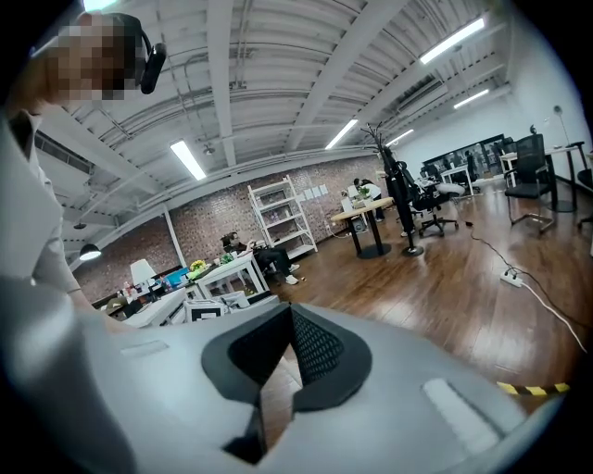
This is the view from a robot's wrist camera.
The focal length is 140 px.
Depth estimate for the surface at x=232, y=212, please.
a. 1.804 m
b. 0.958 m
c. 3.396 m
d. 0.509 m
c
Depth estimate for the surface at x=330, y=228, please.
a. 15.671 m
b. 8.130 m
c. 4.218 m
c
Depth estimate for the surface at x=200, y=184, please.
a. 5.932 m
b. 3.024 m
b
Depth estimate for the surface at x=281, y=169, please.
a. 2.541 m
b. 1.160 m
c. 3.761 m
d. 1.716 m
c
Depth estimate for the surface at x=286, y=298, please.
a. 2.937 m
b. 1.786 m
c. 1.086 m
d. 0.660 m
b
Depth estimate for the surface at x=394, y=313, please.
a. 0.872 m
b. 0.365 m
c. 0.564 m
a
